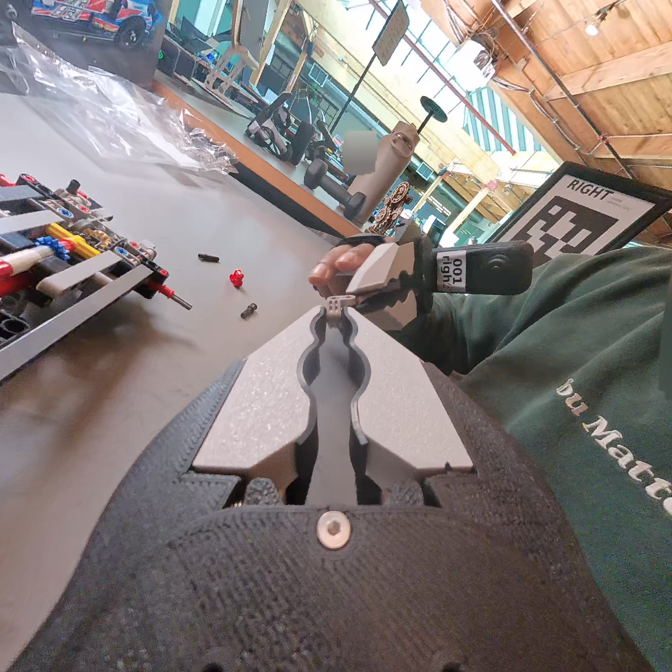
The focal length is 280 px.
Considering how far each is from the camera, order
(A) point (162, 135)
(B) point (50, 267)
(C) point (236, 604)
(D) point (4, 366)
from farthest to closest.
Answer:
(A) point (162, 135) > (B) point (50, 267) > (D) point (4, 366) > (C) point (236, 604)

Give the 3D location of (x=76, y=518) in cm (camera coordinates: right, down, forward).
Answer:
(-10.4, 7.3, 11.4)

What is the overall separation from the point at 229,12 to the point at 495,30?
12.413 ft

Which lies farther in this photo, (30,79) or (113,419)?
(30,79)

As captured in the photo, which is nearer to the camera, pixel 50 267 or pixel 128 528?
pixel 128 528

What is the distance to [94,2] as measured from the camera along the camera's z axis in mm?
380

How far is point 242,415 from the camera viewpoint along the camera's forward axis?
7.7 centimetres

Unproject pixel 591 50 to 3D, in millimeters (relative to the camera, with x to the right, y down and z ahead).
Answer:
(2990, -3357, 3312)

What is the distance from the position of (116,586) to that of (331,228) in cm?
71.2

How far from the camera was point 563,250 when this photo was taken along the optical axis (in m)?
0.608

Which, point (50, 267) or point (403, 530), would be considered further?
point (50, 267)

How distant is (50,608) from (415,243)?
0.915 ft

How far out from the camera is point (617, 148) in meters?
4.023

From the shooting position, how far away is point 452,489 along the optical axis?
60 millimetres

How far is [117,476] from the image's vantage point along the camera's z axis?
0.431 ft

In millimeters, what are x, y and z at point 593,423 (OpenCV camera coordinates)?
(190, 64, 209)

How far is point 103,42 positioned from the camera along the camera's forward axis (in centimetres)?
41.4

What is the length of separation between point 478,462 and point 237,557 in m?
0.053

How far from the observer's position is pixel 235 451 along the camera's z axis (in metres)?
0.067

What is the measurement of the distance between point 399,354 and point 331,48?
679.2 cm

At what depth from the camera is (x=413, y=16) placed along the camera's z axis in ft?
13.527

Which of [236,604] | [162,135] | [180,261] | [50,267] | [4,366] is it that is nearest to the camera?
[236,604]

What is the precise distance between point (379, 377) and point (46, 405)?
0.524 ft
